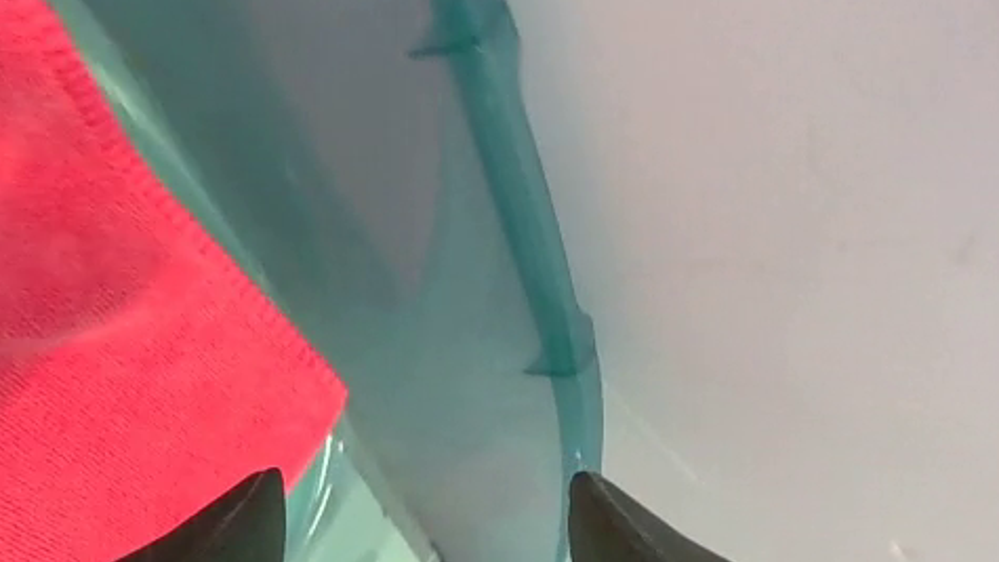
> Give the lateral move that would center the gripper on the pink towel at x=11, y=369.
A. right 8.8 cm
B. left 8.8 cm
B
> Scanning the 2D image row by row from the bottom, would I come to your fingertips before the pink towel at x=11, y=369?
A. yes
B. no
A
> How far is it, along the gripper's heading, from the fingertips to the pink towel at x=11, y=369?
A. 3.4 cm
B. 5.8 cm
A
